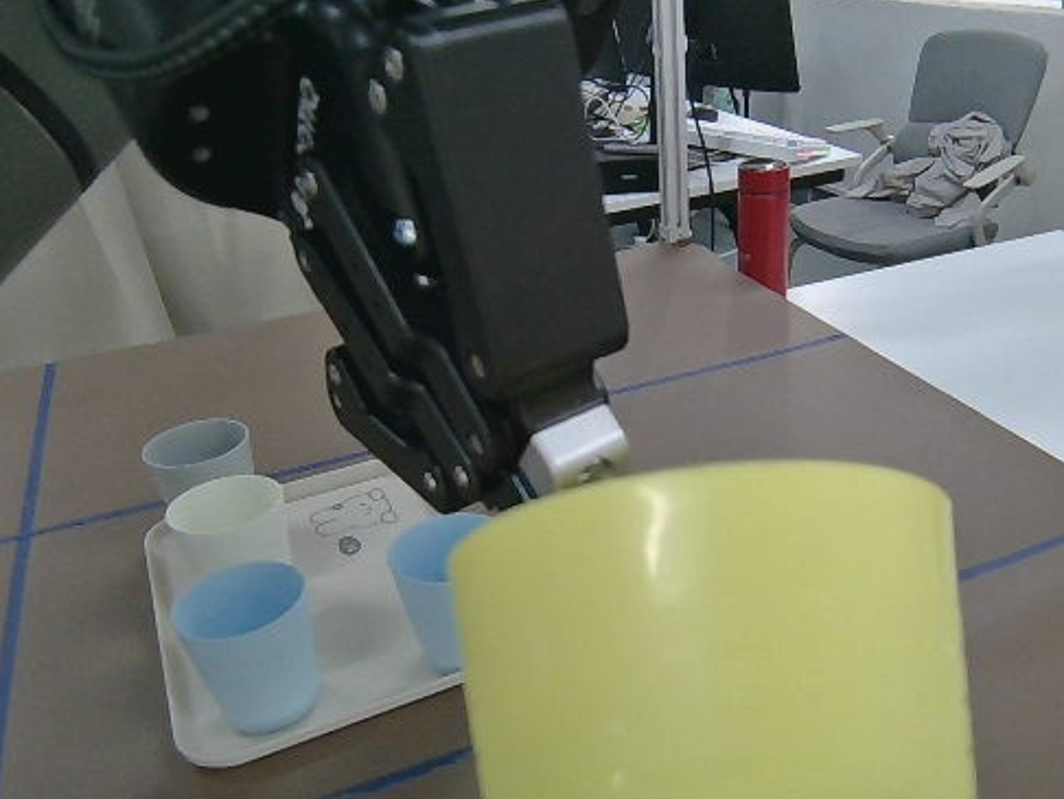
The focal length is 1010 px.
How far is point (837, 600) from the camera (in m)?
0.150
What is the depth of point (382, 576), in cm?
74.9
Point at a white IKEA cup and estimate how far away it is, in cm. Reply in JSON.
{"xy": [202, 449], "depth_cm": 77.1}
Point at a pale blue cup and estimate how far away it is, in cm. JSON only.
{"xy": [421, 552], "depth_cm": 64.1}
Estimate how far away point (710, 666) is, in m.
0.147
